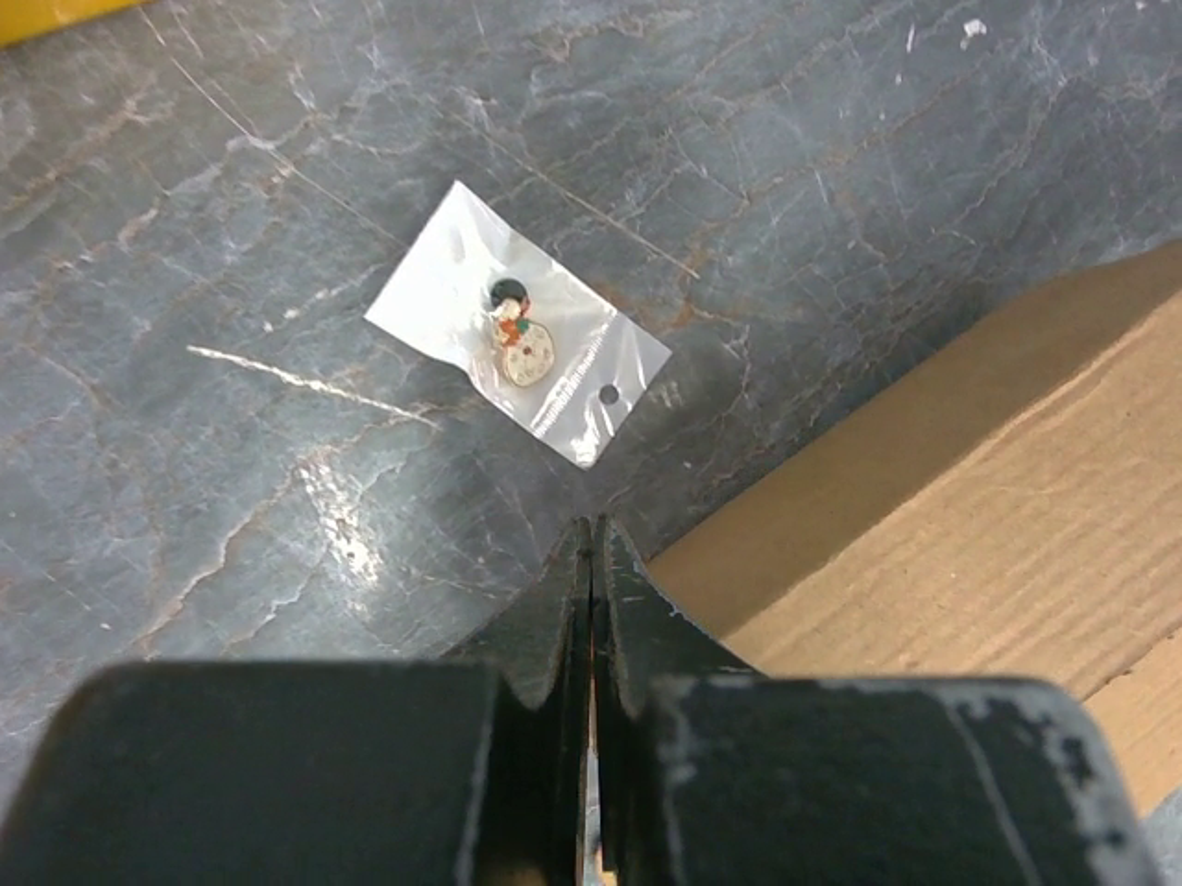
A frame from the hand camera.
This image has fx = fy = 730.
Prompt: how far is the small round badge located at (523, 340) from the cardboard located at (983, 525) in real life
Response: Approximately 0.123m

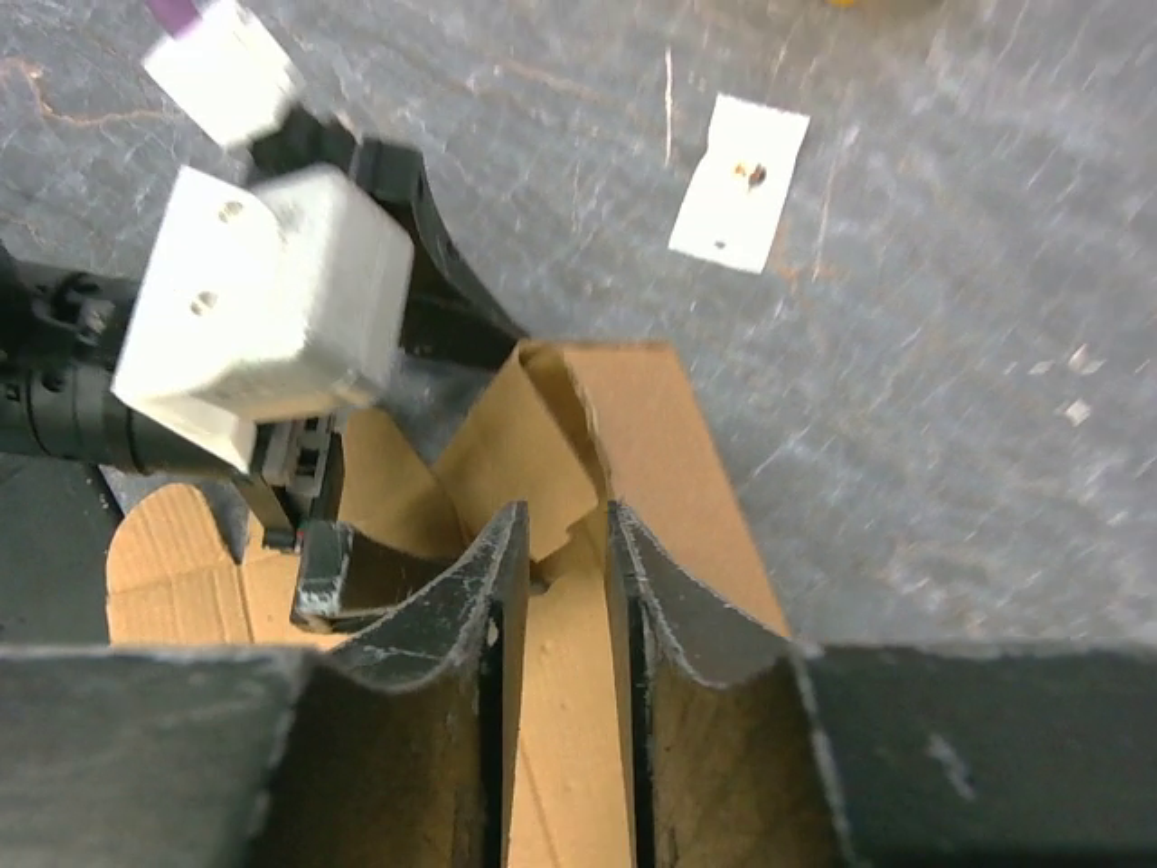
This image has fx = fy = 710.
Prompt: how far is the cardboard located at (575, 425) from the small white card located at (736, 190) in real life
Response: Approximately 0.187m

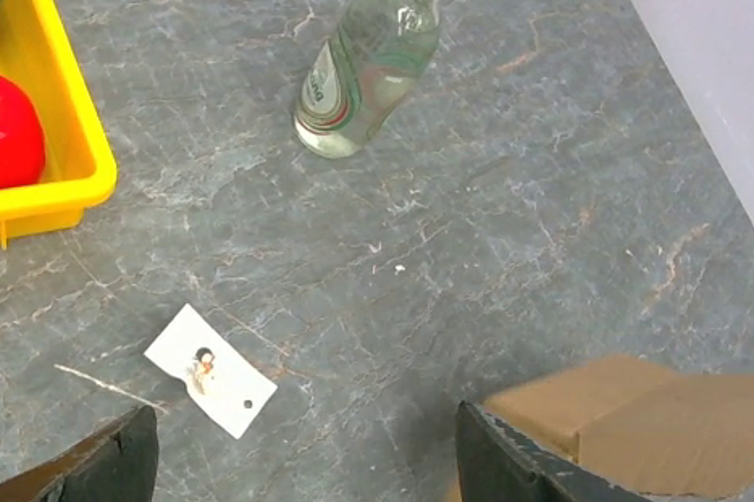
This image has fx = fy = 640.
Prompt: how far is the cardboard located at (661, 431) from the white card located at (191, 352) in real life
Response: Approximately 0.255m

